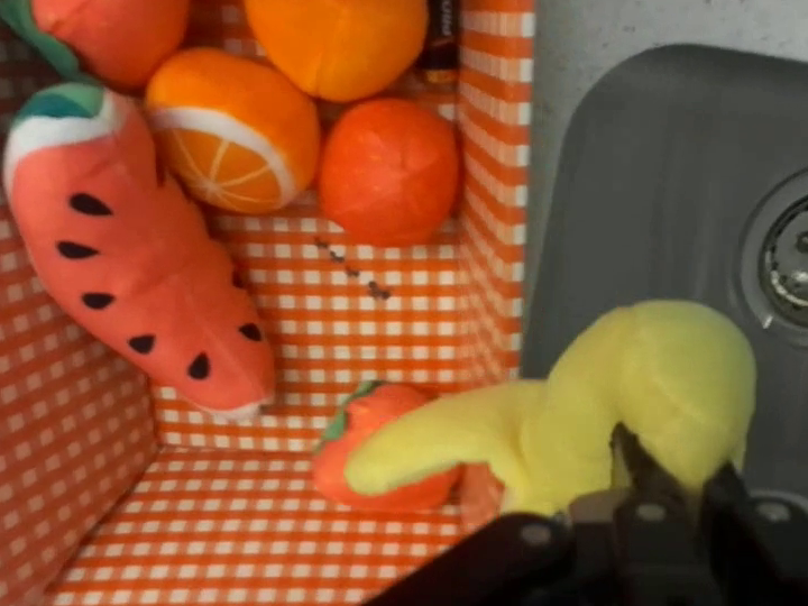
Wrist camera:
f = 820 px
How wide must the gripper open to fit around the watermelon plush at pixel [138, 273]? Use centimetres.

5.3

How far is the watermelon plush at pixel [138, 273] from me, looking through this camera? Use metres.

0.268

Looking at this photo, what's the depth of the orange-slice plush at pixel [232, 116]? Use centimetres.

25.5

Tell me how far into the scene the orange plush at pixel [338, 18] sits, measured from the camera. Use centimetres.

24.5

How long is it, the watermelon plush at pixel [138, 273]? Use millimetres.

125

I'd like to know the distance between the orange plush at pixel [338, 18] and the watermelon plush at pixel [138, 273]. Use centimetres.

10.4

